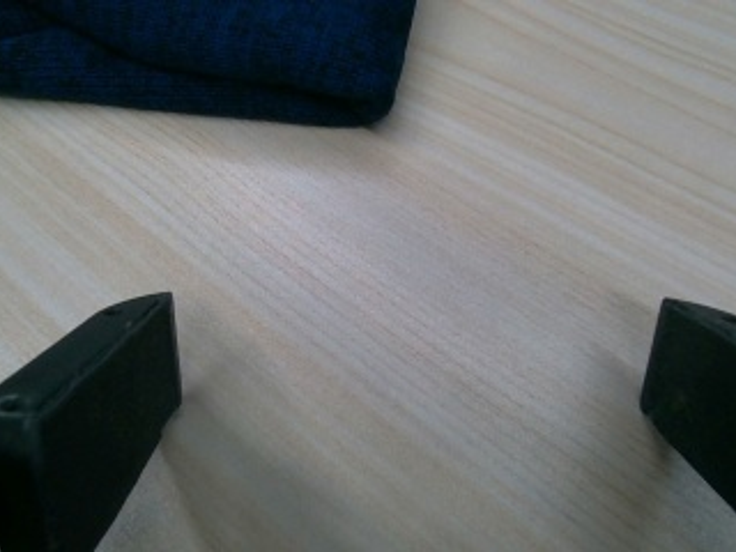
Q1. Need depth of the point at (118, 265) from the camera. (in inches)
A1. 4.5 in

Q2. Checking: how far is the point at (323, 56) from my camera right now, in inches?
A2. 4.7 in

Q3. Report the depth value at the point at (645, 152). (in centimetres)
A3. 13.1 cm

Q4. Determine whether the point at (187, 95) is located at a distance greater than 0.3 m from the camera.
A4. no

